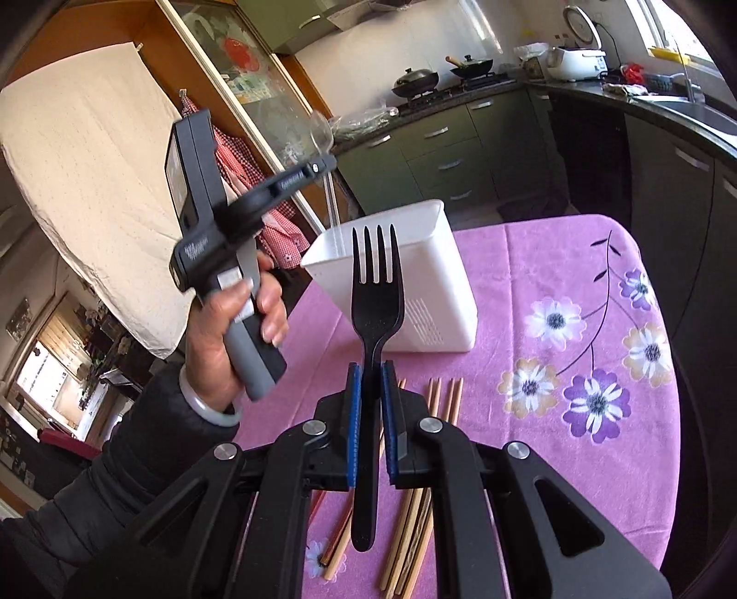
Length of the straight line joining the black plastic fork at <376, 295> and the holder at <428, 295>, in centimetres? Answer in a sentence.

The straight-line distance between the black plastic fork at <376, 295> and the holder at <428, 295> is 12.0 centimetres.

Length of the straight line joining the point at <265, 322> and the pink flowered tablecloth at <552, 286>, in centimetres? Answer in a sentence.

The straight-line distance between the point at <265, 322> and the pink flowered tablecloth at <552, 286> is 31.9 centimetres.

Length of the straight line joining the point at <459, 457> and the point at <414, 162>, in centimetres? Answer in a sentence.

The straight-line distance between the point at <459, 457> and the point at <414, 162> is 175.2 centimetres.

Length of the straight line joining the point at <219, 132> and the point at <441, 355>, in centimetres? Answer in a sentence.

The straight-line distance between the point at <219, 132> and the point at <441, 355> is 132.5 centimetres.

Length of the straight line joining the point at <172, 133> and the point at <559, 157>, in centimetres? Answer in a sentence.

The straight-line distance between the point at <172, 133> and the point at <559, 157> is 173.2 centimetres.

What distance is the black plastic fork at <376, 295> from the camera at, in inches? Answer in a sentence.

The z-distance from the camera to the black plastic fork at <376, 295> is 5.4 inches.

